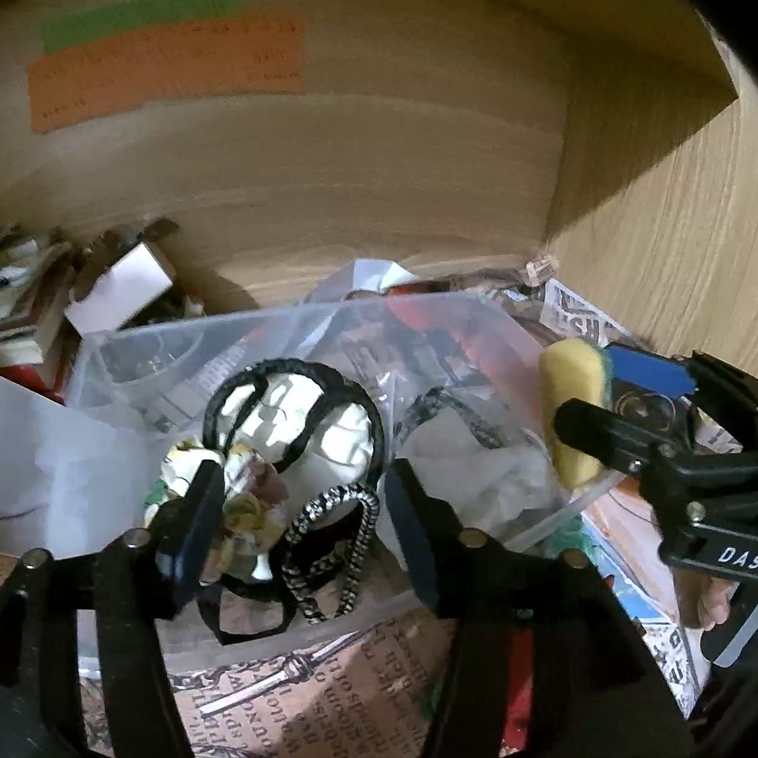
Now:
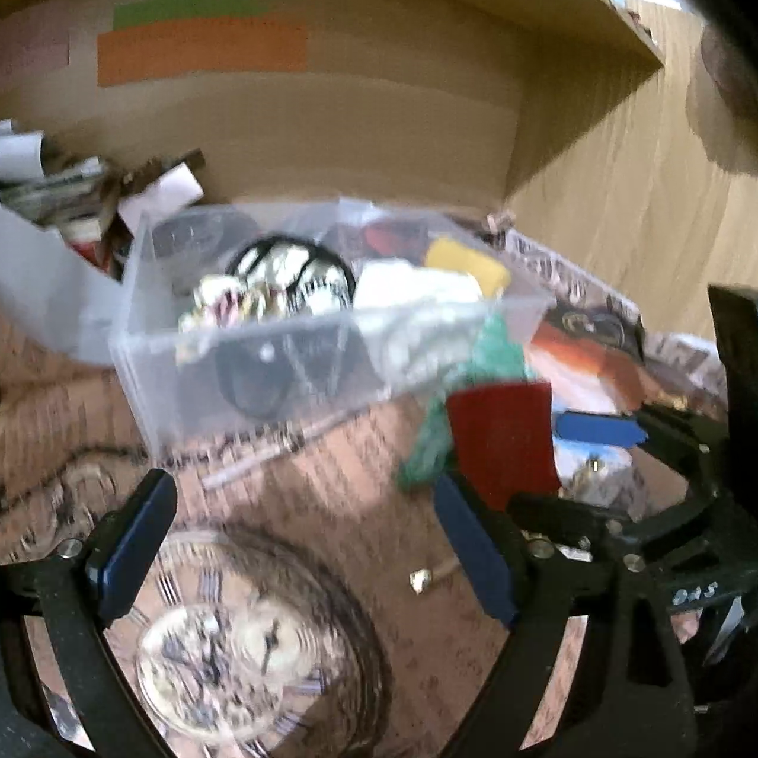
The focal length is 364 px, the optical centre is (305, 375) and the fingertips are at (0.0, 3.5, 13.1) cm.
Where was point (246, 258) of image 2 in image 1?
[232, 396]
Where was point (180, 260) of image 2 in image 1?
[148, 380]
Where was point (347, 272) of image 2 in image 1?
[371, 411]
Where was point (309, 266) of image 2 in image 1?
[318, 408]
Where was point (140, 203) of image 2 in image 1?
[90, 307]
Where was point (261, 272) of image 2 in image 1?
[253, 415]
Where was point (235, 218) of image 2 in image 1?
[217, 325]
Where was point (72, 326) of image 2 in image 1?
[28, 477]
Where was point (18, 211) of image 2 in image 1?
out of view
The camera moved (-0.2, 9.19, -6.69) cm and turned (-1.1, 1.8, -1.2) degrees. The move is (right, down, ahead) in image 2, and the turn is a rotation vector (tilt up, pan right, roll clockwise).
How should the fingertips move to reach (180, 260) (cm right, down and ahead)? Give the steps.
In image 1: (148, 380)
Lens distortion: too large to triangulate
Depth ≈ 27.3 cm
Right of the camera ≈ -10.1 cm
Down from the camera ≈ -9.3 cm
From the fingertips = (right, down, depth) - fingertips = (-10.1, -9.3, 27.3) - (0.0, 3.5, 13.1) = (-10.1, -12.8, 14.2) cm
Would closing now pinch that exact spot? no
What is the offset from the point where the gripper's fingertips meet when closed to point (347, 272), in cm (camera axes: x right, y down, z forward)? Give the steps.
In image 1: (371, 411)
Lens distortion: small
With the camera's turn undone = (371, 411) rotated by (1.1, -1.8, 1.2) degrees = (358, 405)
Disparity in y = 405 - 272 = 133 px
Pixels from centre = 405 - 375 = 30 px
Depth = (focal length × move down - pixels from centre × move ahead) / disparity = (364 × 9.19 - 30 × (-6.69)) / 133 = (3345.16 - (-200.7)) / 133 = 3545.86 / 133 = 26.7 cm
Right of the camera ≈ 3.2 cm
Down from the camera ≈ -7.8 cm
From the fingertips = (right, down, depth) - fingertips = (3.2, -7.8, 26.7) - (0.0, 3.5, 13.1) = (3.2, -11.3, 13.6) cm
Would closing now pinch that exact spot? no
